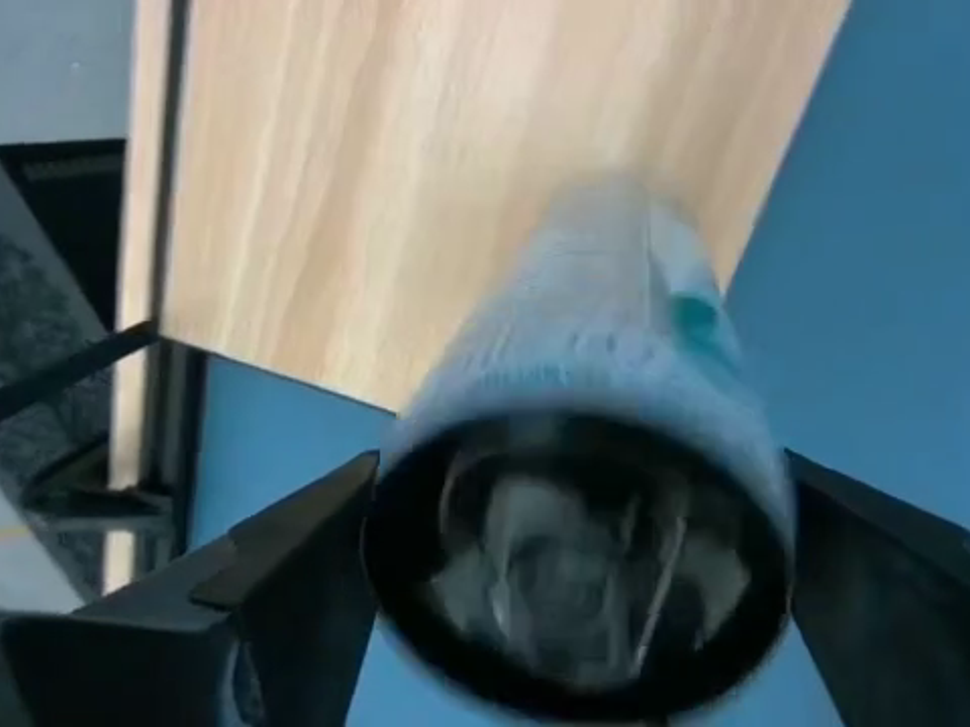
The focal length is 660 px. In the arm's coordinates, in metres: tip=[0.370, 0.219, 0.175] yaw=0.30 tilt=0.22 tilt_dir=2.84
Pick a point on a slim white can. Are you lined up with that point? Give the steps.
Slim white can: pixel (580, 507)
Going straight down, the gripper lands at: (576, 484)
Offset right in the picture ≈ 0.001 m
Offset up in the picture ≈ 0.001 m
Picture right, in the arm's axes = (cos(yaw), sin(yaw)) = (cos(0.30), sin(0.30)) = (0.955, 0.296)
Picture up, in the arm's axes = (-sin(yaw), cos(yaw)) = (-0.296, 0.955)
Move = offset right · picture right + offset up · picture up = 0.001 · (0.955, 0.296) + 0.001 · (-0.296, 0.955) = (0.001, 0.001) m
Goal = tip + move = (0.370, 0.219) + (0.001, 0.001) = (0.371, 0.220) m
Distance to move = √(0.001² + 0.001²) = 0.001 m
Lined up (within 0.02 m)? 0.001 < 0.02, so yes
